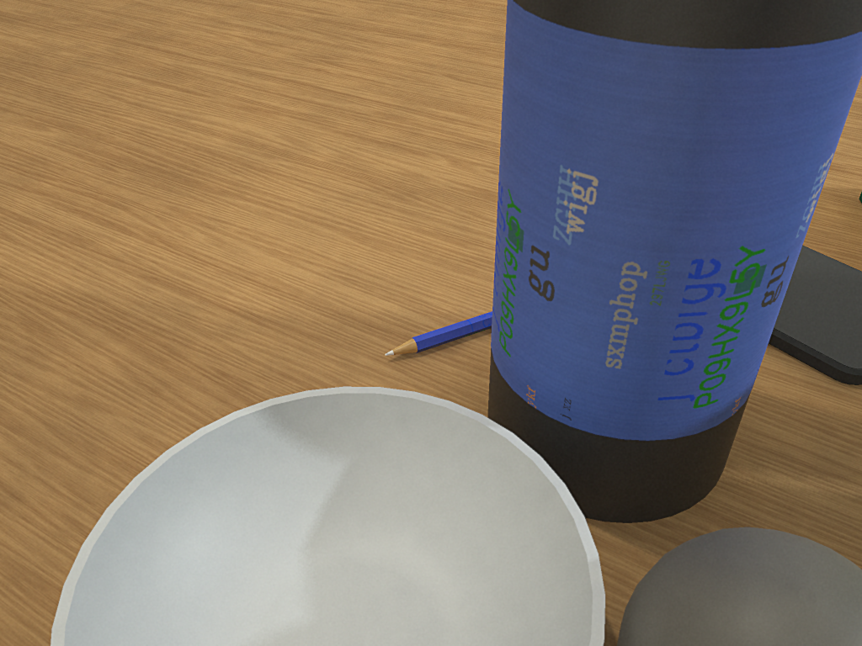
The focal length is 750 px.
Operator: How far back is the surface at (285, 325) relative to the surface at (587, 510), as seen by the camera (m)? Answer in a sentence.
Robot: How much farther the surface at (285, 325) is than the surface at (587, 510) from the camera: 0.086 meters.
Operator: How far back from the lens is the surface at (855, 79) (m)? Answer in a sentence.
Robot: Seen from the camera, the surface at (855, 79) lies at a depth of 0.169 meters.
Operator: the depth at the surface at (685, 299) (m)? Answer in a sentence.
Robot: The distance from the camera to the surface at (685, 299) comes out to 0.189 meters.
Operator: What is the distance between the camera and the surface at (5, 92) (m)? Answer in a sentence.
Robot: In camera coordinates, the surface at (5, 92) has a depth of 0.555 meters.
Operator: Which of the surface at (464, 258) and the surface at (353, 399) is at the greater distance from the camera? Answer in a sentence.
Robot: In this photo, of the surface at (464, 258) and the surface at (353, 399), the more distant one is the surface at (464, 258).
